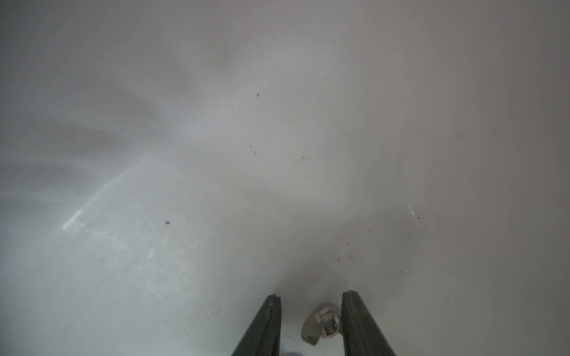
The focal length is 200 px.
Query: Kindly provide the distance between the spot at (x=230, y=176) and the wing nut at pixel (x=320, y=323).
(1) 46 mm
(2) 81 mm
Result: 2
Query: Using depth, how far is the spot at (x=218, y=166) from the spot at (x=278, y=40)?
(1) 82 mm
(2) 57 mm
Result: 2
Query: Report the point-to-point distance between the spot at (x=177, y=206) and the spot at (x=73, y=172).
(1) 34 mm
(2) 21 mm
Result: 1
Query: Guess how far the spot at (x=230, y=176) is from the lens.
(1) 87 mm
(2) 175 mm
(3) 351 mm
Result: 1
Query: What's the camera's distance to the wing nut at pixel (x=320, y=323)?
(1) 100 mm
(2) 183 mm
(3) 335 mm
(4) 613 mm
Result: 1
